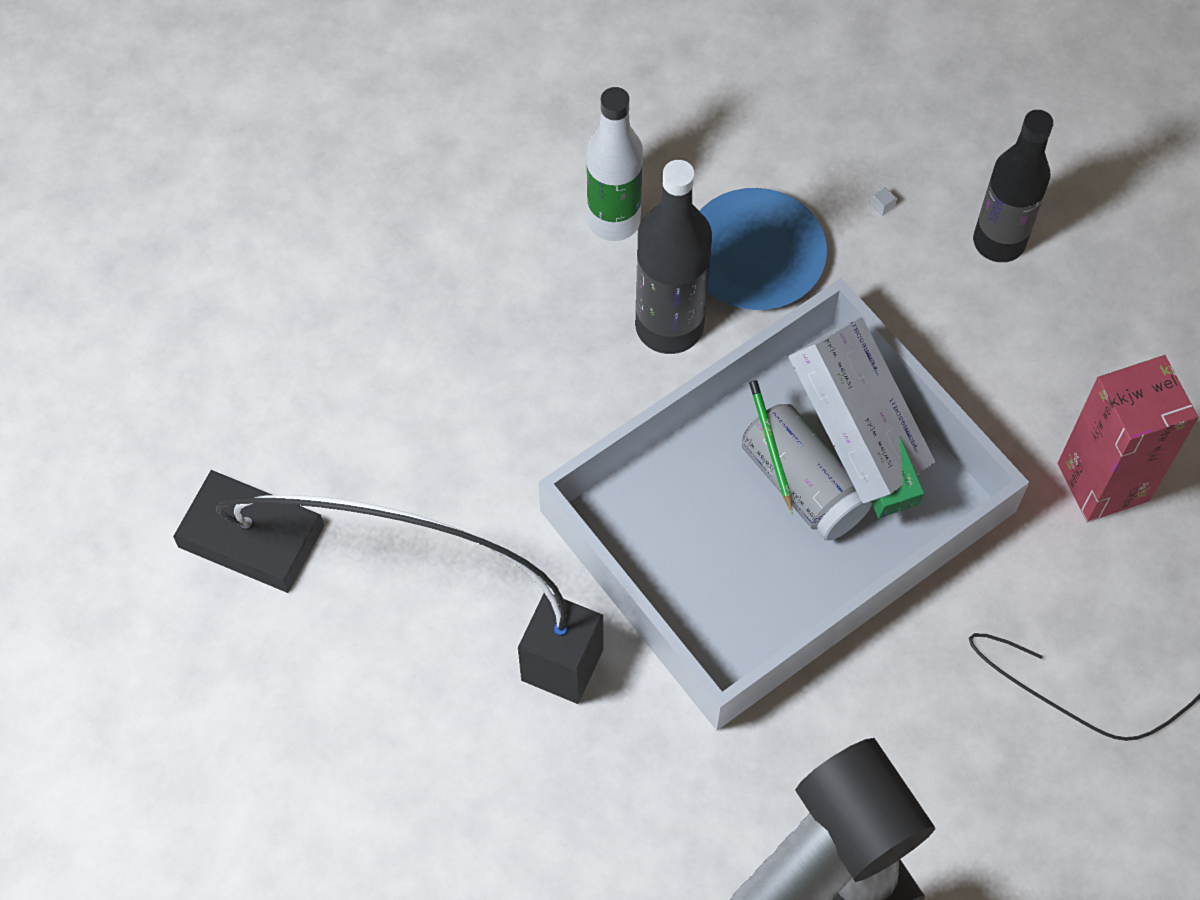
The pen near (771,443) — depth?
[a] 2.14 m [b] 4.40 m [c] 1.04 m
[a]
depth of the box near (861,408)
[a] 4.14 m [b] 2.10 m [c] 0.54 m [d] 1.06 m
[b]
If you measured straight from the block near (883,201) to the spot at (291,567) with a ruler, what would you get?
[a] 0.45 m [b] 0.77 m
[b]
